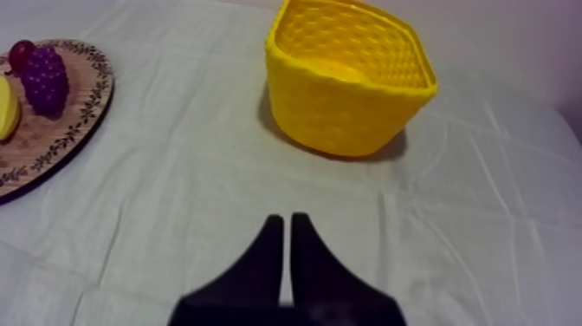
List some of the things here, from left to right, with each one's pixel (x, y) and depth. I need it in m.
1. round wooden plate: [40, 146], 0.281 m
2. purple grape bunch: [44, 80], 0.295 m
3. yellow basket: [345, 77], 0.476 m

